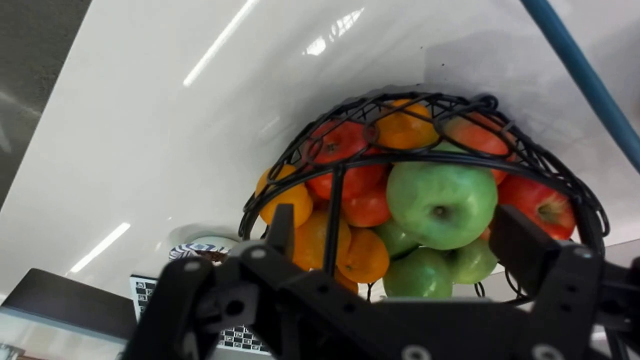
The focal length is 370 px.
Which direction, left or right from the camera's perspective, does the light-green apple @ (472, 260) travel if someone pushes it directly toward the orange @ (363, 265)?
=> left
Suppose a fan blew on the green apple @ (441, 194) from the side that faces away from the centre of the picture. Which way would it get pushed, right or left?
=> left
If the red apple @ (541, 203) were slid straight up to the top edge of the photo, would it still be in the left half?
=> no
Mirror the photo across its vertical centre line. From the orange @ (363, 265), which way is the red apple @ (541, 203) now, left or right?
=> left
Which way, right or left, should the light-green apple @ (472, 260) be pushed, as seen from the camera, to bring it to the middle of the picture?
=> left
